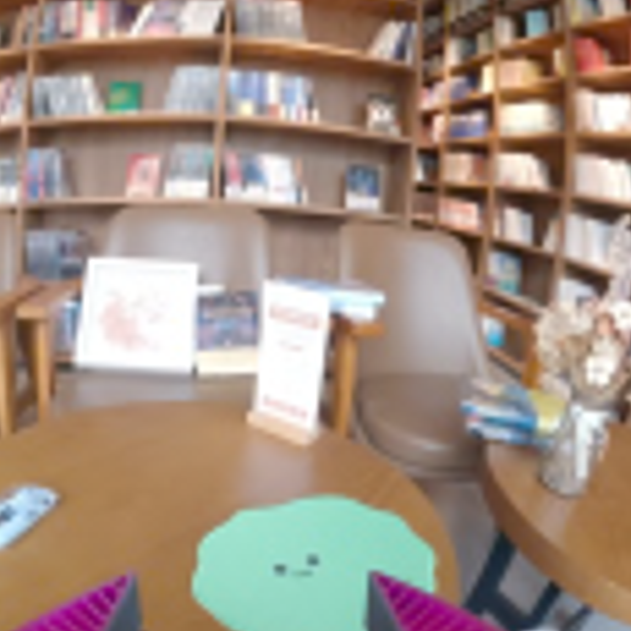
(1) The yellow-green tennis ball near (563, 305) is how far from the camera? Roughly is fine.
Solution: No yellow-green tennis ball in this image.
(2) distance from camera to the mint-green round mat near (310, 567)? Roughly is fine.
Solution: 0.4 meters.
